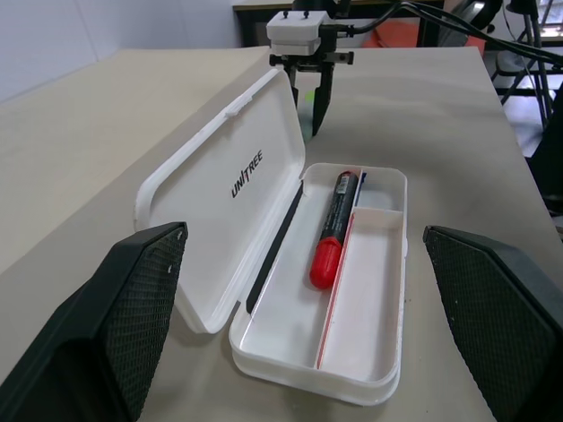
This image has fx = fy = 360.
Give the pixel coordinates of the red marker. It may not be in the frame, in which case answer "N/A". -> (x=330, y=234)
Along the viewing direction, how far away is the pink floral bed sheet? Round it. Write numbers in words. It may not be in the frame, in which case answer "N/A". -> N/A
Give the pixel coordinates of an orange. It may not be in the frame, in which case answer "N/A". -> N/A
